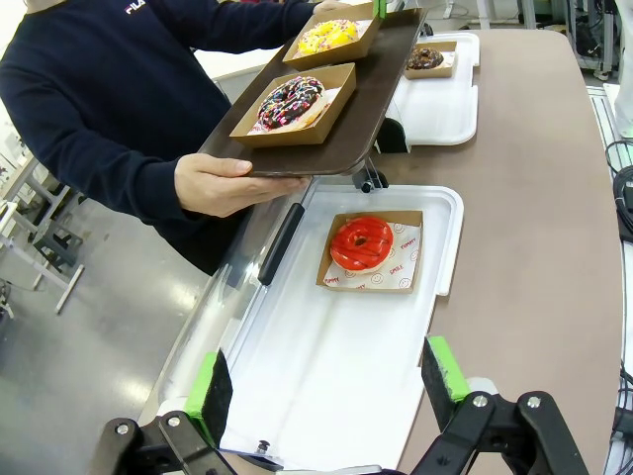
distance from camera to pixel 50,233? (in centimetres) I'd estimate 253.6 centimetres.
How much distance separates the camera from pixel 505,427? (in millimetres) The depth is 80 millimetres.
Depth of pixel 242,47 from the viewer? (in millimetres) Approximately 670 millimetres.
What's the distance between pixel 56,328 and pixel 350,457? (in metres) About 2.924 metres.
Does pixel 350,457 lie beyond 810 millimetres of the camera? No
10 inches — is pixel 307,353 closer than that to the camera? No
